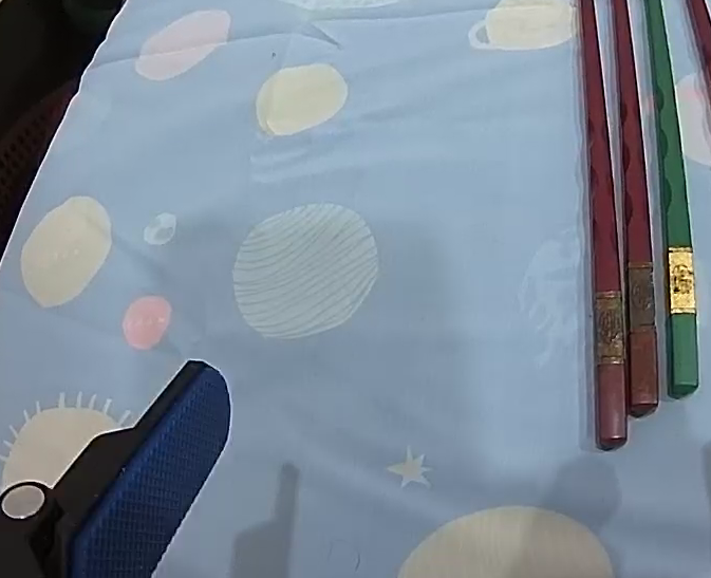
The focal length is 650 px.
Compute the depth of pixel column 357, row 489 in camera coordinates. About 16.3 cm
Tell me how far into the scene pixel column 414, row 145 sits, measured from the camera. About 20.5 cm
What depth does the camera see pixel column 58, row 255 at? About 23.6 cm
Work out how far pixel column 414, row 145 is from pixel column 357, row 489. About 10.8 cm
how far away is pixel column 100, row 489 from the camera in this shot About 8.5 cm
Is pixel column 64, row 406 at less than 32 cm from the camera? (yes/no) Yes
